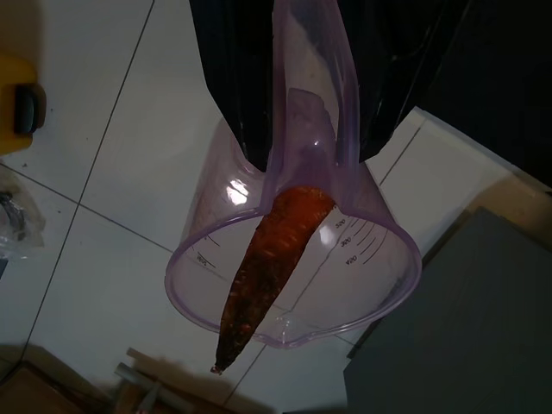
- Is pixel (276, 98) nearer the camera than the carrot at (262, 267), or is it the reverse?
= pixel (276, 98)
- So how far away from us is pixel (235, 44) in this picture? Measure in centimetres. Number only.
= 6.3
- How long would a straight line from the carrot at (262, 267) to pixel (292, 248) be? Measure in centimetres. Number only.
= 1.2
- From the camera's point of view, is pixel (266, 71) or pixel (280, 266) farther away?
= pixel (280, 266)
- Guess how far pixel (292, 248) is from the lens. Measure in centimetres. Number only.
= 10.0
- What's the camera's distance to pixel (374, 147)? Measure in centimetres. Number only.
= 8.7
